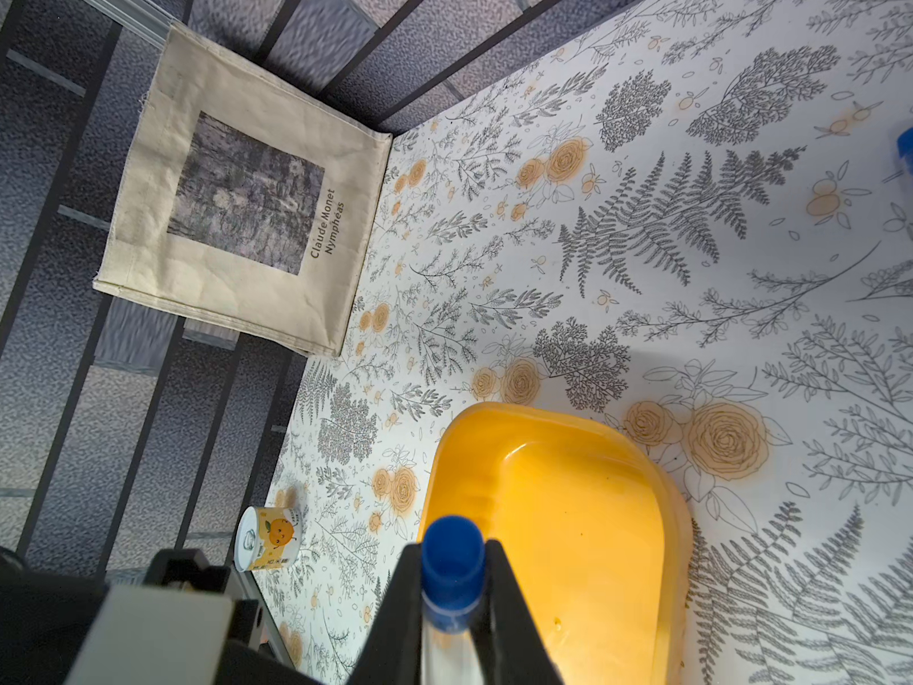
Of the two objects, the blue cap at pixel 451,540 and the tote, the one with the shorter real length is the blue cap.
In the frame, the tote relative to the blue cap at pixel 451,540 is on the left.
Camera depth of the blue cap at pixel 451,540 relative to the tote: closer.
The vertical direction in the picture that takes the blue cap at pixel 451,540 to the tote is up.
